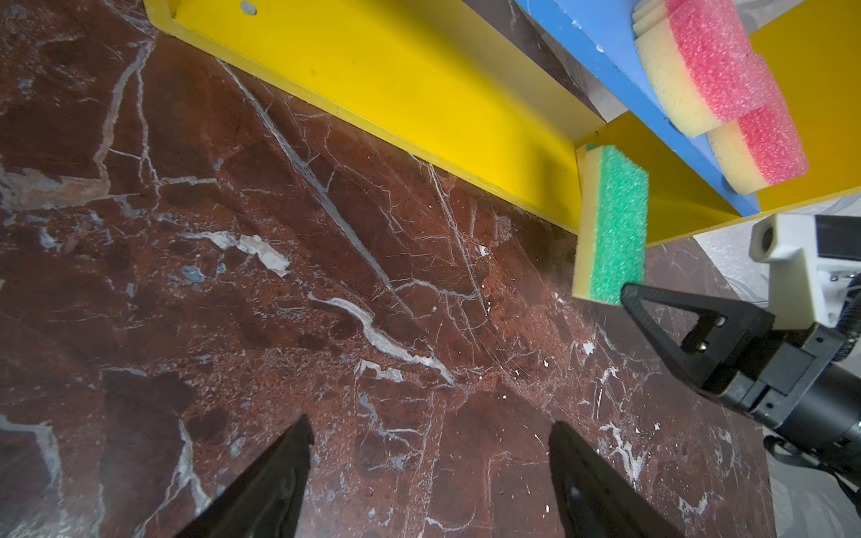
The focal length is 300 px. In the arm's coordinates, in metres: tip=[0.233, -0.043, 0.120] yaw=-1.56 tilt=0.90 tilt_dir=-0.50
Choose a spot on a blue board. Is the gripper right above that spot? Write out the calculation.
Blue board: pixel (590, 27)
Spot straight below the gripper: (326, 403)
Error right in the image ≈ 0.088 m
Error up in the image ≈ 0.190 m
Image right, in the arm's axes = (cos(yaw), sin(yaw)) = (cos(-1.56), sin(-1.56)) = (0.011, -1.000)
Image up, in the arm's axes = (-sin(yaw), cos(yaw)) = (1.000, 0.011)
Move = error right · image right + error up · image up = 0.088 · (0.011, -1.000) + 0.190 · (1.000, 0.011) = (0.191, -0.086) m
New position = tip + move = (0.233, -0.043) + (0.191, -0.086) = (0.424, -0.129) m
Length of the move = √(0.191² + (-0.086)²) = 0.209 m
Lined up (within 0.02 m)? 0.209 ≥ 0.02, so no
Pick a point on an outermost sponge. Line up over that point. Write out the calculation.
Outermost sponge: pixel (614, 182)
Spot straight below the gripper: (326, 403)
Error right in the image ≈ 0.198 m
Error up in the image ≈ 0.158 m
Image right, in the arm's axes = (cos(yaw), sin(yaw)) = (cos(-1.56), sin(-1.56)) = (0.011, -1.000)
Image up, in the arm's axes = (-sin(yaw), cos(yaw)) = (1.000, 0.011)
Move = error right · image right + error up · image up = 0.198 · (0.011, -1.000) + 0.158 · (1.000, 0.011) = (0.160, -0.196) m
New position = tip + move = (0.233, -0.043) + (0.160, -0.196) = (0.393, -0.239) m
Length of the move = √(0.160² + (-0.196)²) = 0.253 m
Lined up before moving (within 0.02 m)? 0.253 ≥ 0.02, so no
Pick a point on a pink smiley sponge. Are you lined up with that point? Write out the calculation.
Pink smiley sponge: pixel (695, 49)
Spot straight below the gripper: (326, 403)
Error right in the image ≈ 0.155 m
Error up in the image ≈ 0.191 m
Image right, in the arm's axes = (cos(yaw), sin(yaw)) = (cos(-1.56), sin(-1.56)) = (0.011, -1.000)
Image up, in the arm's axes = (-sin(yaw), cos(yaw)) = (1.000, 0.011)
Move = error right · image right + error up · image up = 0.155 · (0.011, -1.000) + 0.191 · (1.000, 0.011) = (0.193, -0.153) m
New position = tip + move = (0.233, -0.043) + (0.193, -0.153) = (0.426, -0.196) m
Length of the move = √(0.193² + (-0.153)²) = 0.246 m
Lined up (within 0.02 m)? 0.246 ≥ 0.02, so no
